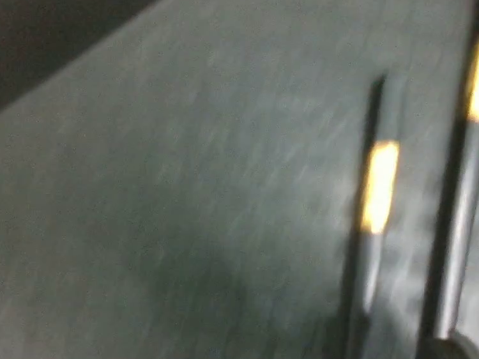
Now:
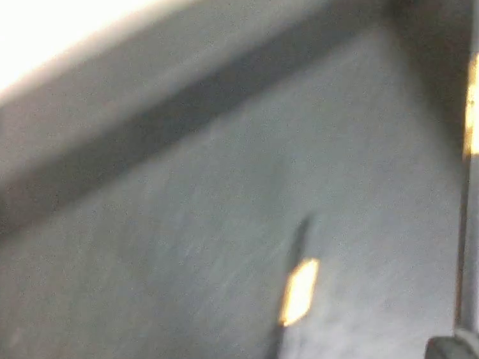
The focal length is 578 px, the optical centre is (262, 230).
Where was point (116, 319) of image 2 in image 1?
[116, 243]
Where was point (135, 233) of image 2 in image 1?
[130, 114]
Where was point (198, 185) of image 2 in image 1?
[217, 33]
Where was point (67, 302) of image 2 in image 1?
[42, 223]
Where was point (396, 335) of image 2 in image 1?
out of view
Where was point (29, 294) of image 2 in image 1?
out of view
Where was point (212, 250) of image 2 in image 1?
[247, 131]
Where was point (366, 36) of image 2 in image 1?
out of view
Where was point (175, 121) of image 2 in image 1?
out of view
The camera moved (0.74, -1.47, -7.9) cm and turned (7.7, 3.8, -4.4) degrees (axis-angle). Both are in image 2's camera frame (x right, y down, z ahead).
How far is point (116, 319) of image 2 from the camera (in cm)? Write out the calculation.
Match in image 1: (116, 243)
Lens distortion: small
Without the rotation = (116, 243) rotated by (-7.7, -3.8, 4.4) degrees = (69, 309)
Parallax in x = 69 - 116 = -47 px
Pixels from centre = 69 - 262 = -193 px
Depth = (focal length * move right - pixels from centre * move ahead) / parallax = (578 * 0.74 - (-193) * (-7.9)) / (-47) = (427.72 - 1524.7) / (-47) = -1096.98 / (-47) = 23.3 cm
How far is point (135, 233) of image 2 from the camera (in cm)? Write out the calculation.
Match in image 1: (130, 114)
Lens distortion: small
Without the rotation = (130, 114) rotated by (-7.7, -3.8, 4.4) degrees = (98, 181)
Parallax in y = 181 - 233 = -52 px
Pixels from centre = 181 - 230 = -49 px
Depth = (focal length * move down - pixels from centre * move ahead) / parallax = (578 * (-1.47) - (-49) * (-7.9)) / (-52) = (-849.66 - 387.1) / (-52) = -1236.76 / (-52) = 23.8 cm
